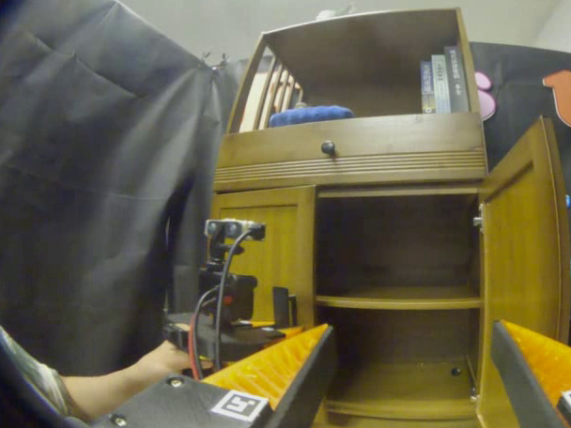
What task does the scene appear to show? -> Opening or closing a cabinet door
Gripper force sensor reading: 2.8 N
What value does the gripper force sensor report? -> 2.8 N
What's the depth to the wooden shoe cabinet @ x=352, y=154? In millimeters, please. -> approximately 545 mm
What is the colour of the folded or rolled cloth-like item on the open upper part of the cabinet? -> Blue
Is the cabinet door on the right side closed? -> No, the right cabinet door is open.
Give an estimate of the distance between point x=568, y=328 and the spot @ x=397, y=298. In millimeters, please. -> approximately 398 mm
